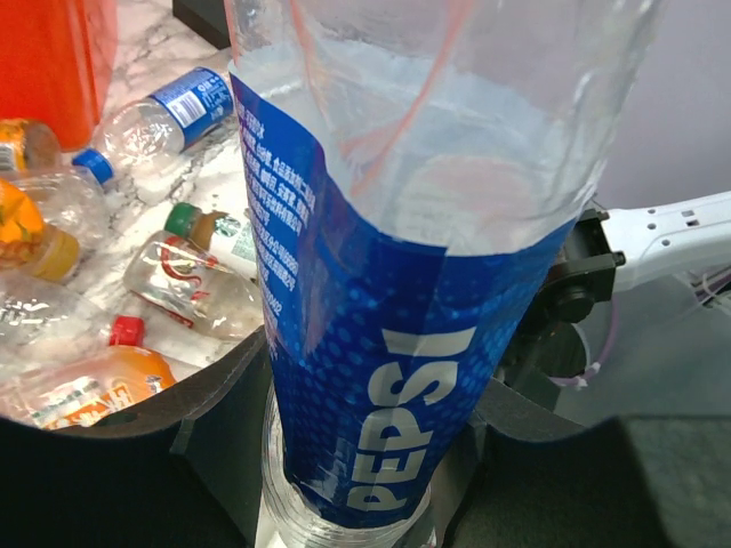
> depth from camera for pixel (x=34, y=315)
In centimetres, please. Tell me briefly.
The depth of pixel (x=34, y=315) is 33.7 centimetres.
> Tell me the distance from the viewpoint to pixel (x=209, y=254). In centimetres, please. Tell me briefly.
In camera coordinates, pixel (x=209, y=254) has a depth of 37.2 centimetres.
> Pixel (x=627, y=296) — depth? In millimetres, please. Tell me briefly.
The distance between the lens and pixel (x=627, y=296) is 605 millimetres.
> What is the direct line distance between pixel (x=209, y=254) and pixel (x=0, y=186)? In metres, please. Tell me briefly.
The estimated distance from pixel (x=0, y=186) to pixel (x=209, y=254) is 0.142 metres.
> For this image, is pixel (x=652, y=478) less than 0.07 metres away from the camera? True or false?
True
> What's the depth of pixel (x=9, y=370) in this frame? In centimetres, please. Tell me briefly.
Along the camera's viewing axis, pixel (x=9, y=370) is 32.3 centimetres out.
